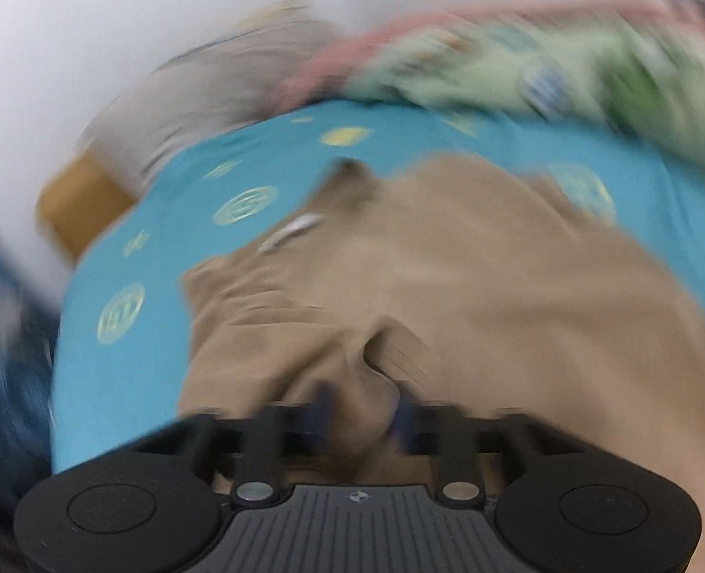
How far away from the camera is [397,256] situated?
202mm

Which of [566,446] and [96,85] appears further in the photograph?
[96,85]

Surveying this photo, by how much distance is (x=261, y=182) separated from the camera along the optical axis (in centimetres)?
40.1

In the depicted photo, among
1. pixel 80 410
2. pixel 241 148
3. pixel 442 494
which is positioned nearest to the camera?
pixel 442 494

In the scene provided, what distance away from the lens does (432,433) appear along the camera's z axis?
87mm

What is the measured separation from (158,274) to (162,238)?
0.090 meters

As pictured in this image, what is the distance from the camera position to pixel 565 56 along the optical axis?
31.9 cm

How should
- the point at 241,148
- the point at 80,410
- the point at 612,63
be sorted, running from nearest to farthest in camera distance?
the point at 80,410, the point at 612,63, the point at 241,148

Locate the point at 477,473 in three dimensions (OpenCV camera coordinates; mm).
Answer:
(26, 39, 63)

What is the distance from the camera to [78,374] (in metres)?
0.258

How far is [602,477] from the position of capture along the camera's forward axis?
51 mm

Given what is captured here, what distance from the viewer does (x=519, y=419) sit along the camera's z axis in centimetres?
8.6

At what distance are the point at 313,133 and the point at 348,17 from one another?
0.760 m

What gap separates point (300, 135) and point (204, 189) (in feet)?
0.547

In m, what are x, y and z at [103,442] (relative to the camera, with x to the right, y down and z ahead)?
(-0.181, 0.109, 0.187)

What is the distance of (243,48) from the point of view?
2.072 ft

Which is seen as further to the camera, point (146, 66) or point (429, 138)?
point (146, 66)

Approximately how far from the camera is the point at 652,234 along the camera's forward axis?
0.191 metres

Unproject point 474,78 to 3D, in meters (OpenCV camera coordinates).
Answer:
(0.164, -0.286, 0.397)

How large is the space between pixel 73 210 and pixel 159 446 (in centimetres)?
80.7

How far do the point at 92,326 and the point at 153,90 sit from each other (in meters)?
0.552

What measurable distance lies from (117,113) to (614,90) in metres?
0.867

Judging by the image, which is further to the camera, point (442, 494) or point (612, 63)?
point (612, 63)
